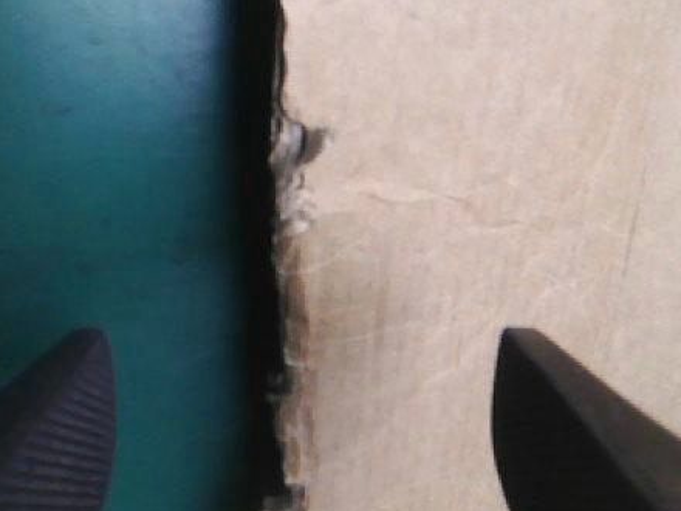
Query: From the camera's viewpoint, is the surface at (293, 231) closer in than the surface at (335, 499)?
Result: yes
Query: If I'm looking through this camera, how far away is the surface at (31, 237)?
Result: 12.9 cm
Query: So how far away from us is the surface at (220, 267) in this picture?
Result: 14.6 cm
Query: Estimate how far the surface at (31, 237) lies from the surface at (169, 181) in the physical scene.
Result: 2.5 cm
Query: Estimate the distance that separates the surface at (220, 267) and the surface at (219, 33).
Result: 4.5 cm
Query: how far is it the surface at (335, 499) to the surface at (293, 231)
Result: 7.4 cm
